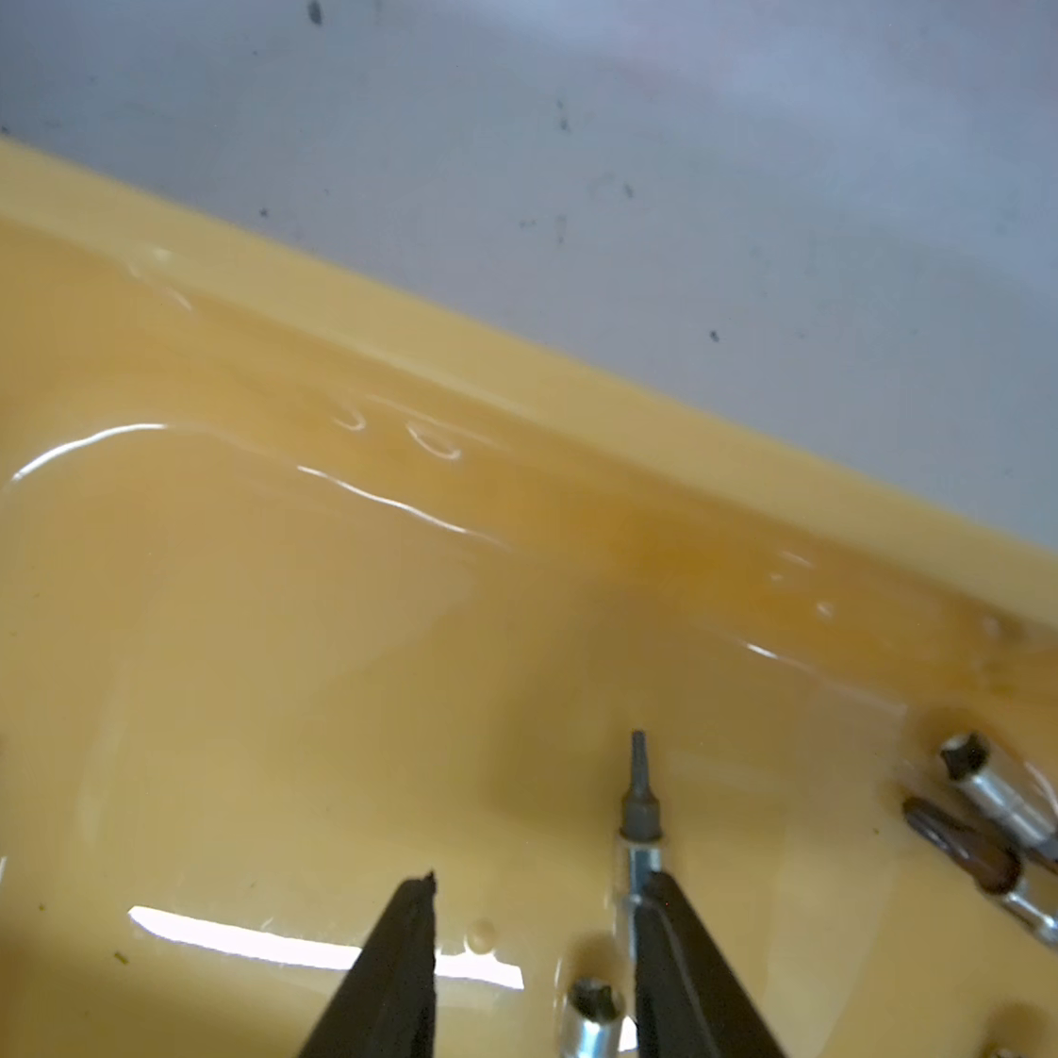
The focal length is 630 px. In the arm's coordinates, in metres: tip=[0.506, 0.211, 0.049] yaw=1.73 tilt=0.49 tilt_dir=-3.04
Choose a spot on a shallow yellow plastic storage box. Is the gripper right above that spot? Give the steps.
Shallow yellow plastic storage box: at (100, 504)
Where the gripper would land: (529, 853)
Offset right in the picture ≈ -0.076 m
Offset up in the picture ≈ 0.058 m
Picture right, in the arm's axes = (cos(yaw), sin(yaw)) = (cos(1.73), sin(1.73)) = (-0.159, 0.987)
Picture up, in the arm's axes = (-sin(yaw), cos(yaw)) = (-0.987, -0.159)
Move = offset right × picture right + offset up × picture up = -0.076 × (-0.159, 0.987) + 0.058 × (-0.987, -0.159) = (-0.045, -0.084) m
Target = tip + move = (0.506, 0.211) + (-0.045, -0.084) = (0.461, 0.127) m
Length of the move = √((-0.045)² + (-0.084)²) = 0.095 m
Lined up (within 0.02 m)? 0.095 ≥ 0.02, so no
